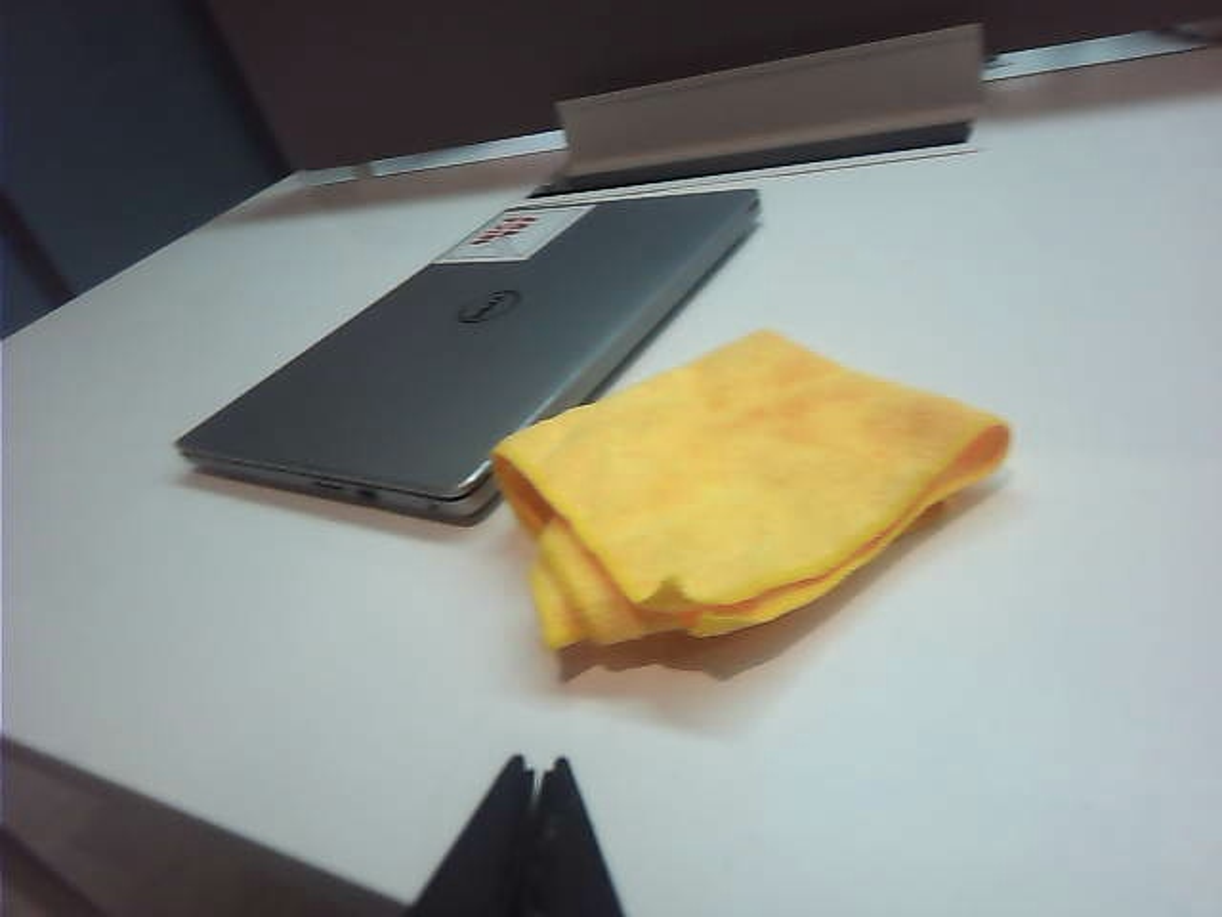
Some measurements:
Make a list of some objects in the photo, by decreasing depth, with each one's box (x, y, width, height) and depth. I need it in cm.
gray dell laptop: [178, 191, 580, 331], 45.0 cm
yellow cloth: [493, 331, 515, 317], 32.1 cm

